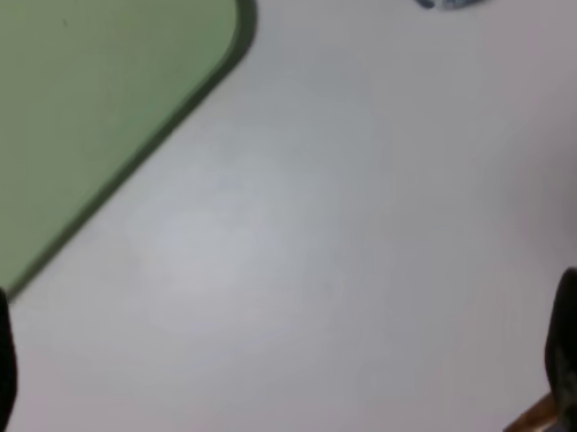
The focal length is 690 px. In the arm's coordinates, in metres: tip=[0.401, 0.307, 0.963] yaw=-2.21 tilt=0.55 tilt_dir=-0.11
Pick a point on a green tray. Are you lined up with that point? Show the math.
Green tray: pixel (60, 18)
Spot straight below the gripper: (398, 252)
Gap right in the image ≈ -0.185 m
Gap up in the image ≈ 0.132 m
Image right, in the arm's axes = (cos(yaw), sin(yaw)) = (cos(-2.21), sin(-2.21)) = (-0.597, -0.803)
Image up, in the arm's axes = (-sin(yaw), cos(yaw)) = (0.803, -0.597)
Move = gap right × image right + gap up × image up = -0.185 × (-0.597, -0.803) + 0.132 × (0.803, -0.597) = (0.216, 0.070) m
Goal = tip + move = (0.401, 0.307) + (0.216, 0.070) = (0.617, 0.377) m
Distance to move = √(0.216² + 0.070²) = 0.227 m
Lined up (within 0.02 m)? 0.227 ≥ 0.02, so no
